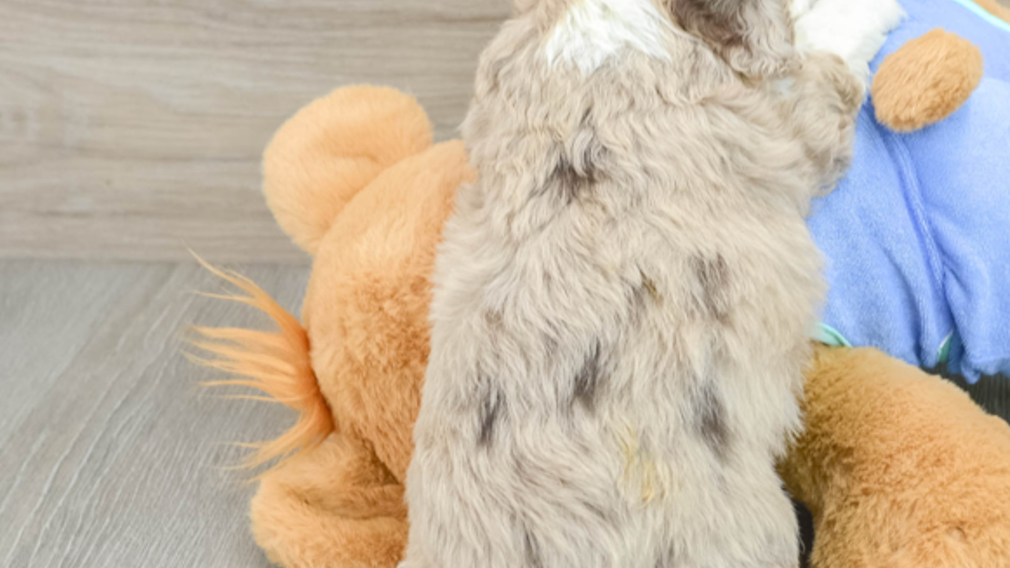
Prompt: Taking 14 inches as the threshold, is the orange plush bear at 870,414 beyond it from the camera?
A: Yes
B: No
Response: A

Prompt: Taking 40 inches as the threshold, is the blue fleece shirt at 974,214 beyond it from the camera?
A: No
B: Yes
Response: A

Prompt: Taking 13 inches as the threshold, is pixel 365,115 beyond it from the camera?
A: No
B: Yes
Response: B

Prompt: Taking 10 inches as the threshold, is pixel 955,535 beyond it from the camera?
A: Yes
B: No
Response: A

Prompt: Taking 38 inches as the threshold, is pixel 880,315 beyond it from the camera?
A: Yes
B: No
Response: B

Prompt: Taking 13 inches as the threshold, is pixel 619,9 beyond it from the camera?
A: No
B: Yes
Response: B

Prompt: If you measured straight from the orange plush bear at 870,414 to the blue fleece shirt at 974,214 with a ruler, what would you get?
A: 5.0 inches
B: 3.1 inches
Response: B

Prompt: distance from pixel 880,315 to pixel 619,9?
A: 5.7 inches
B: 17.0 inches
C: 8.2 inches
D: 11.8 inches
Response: A

